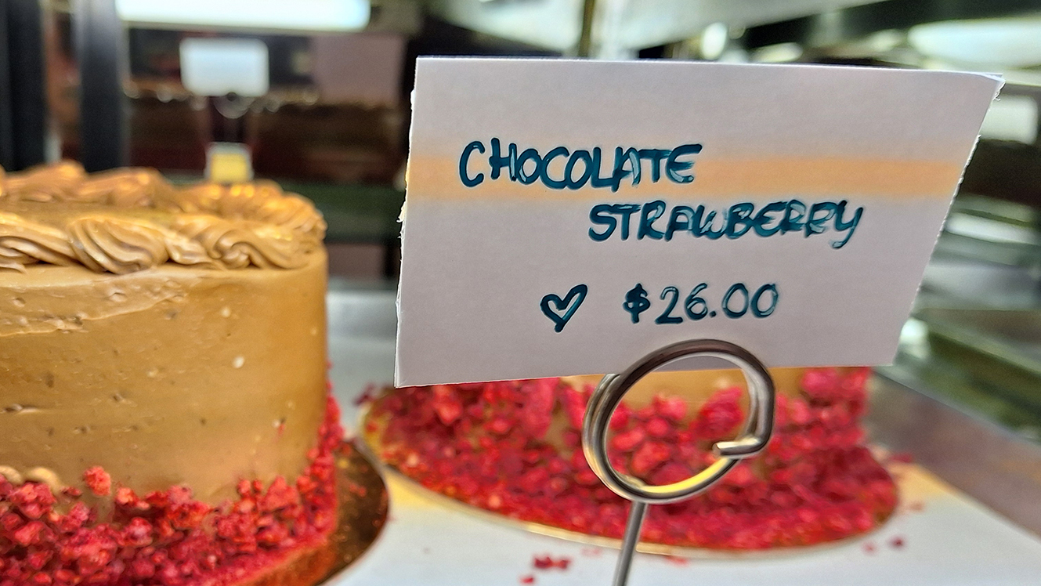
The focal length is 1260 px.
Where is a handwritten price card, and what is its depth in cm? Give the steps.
Position in the image: (670, 211)
Edge pixels: (404, 240), (958, 177)
Span in the image = √((958 − 404)² + (240 − 177)²) = 558 px
True span ≈ 11.9 cm
Depth = focal length × true span / span in the image = 1260 × 11.9 / 558 = 26.9 cm
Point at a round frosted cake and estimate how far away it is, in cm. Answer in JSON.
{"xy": [57, 391], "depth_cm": 34.9}
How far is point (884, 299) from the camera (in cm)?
29.2
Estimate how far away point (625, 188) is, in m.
0.266
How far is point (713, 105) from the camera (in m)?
0.262
